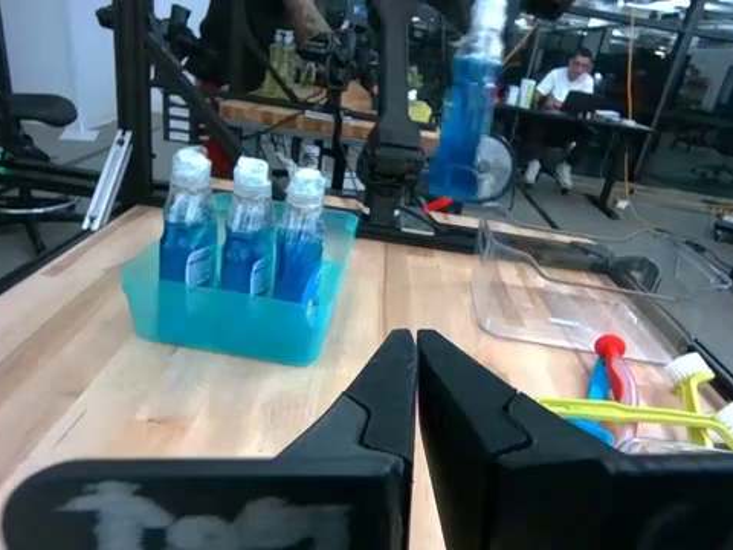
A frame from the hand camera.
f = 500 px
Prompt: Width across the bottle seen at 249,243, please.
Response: 3.8 cm

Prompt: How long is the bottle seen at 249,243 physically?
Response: 11.1 cm

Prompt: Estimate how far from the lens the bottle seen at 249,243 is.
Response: 40.7 cm

